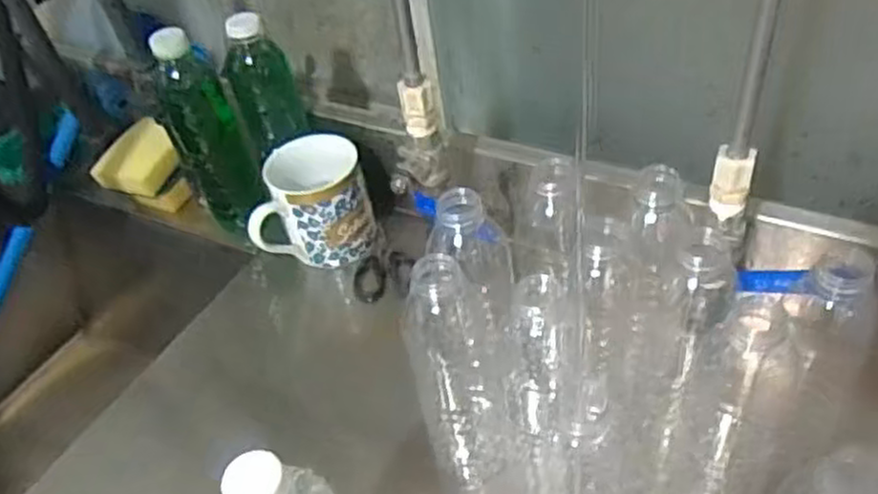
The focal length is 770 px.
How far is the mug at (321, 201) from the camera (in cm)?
75.7
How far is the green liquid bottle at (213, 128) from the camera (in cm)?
75.0
